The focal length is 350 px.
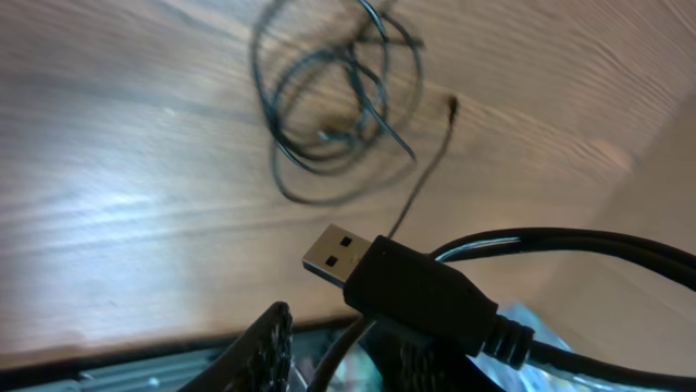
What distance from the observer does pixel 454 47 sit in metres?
0.38

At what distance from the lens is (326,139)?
1.206ft

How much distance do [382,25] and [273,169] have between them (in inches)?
6.78

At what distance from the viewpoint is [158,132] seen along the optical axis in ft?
0.94

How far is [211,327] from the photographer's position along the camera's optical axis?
436mm

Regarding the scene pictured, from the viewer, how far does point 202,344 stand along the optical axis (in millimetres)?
442

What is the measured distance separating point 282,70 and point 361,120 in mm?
102

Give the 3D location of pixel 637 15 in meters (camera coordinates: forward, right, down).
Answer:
(0.492, 0.406, -0.254)

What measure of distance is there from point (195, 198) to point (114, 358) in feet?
0.72

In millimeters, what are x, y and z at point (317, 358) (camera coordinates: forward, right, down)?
(528, -48, 243)

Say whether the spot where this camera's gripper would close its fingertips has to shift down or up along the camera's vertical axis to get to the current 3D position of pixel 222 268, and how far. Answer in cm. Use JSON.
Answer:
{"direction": "down", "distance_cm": 4.7}

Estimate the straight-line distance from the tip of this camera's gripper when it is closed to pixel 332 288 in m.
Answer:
0.42

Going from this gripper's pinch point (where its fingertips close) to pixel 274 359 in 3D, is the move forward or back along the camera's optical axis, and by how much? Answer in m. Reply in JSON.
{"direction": "back", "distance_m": 0.018}

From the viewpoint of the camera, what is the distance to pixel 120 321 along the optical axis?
371 mm

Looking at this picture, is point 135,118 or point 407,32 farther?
point 407,32

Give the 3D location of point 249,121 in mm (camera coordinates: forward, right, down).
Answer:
(319, -90, -68)

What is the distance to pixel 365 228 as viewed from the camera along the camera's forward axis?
0.47 meters

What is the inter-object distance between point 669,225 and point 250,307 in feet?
2.70

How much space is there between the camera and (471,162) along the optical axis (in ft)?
1.63

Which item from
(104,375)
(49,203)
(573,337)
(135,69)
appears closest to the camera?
(135,69)

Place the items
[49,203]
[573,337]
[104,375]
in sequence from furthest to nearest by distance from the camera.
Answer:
[573,337] → [104,375] → [49,203]

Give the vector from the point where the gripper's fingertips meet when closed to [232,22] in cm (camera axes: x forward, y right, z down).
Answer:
(17.5, -8.9, -16.8)

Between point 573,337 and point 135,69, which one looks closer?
point 135,69

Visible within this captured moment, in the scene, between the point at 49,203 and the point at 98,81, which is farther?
the point at 49,203

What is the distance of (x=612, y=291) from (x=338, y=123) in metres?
0.79

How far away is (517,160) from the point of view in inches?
21.46

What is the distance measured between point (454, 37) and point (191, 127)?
27.7 cm
